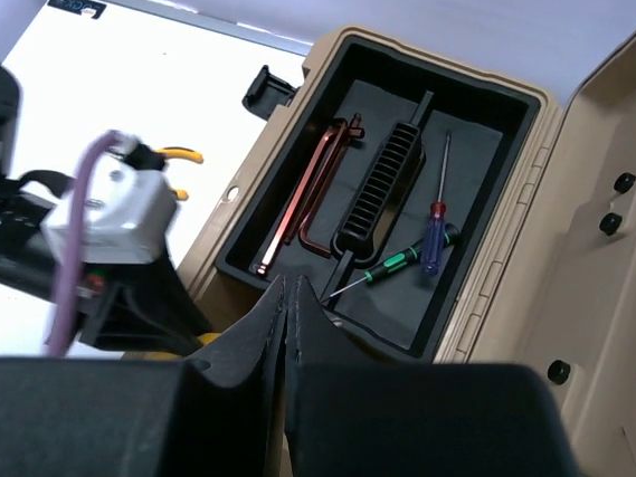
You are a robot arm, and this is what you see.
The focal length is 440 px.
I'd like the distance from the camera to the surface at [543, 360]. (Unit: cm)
27.0 cm
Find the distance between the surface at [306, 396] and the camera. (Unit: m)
0.032 m
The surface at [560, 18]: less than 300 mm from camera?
no
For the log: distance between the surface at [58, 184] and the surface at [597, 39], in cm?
53.6 cm
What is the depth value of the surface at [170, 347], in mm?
305 mm
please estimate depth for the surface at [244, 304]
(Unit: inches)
19.6 in
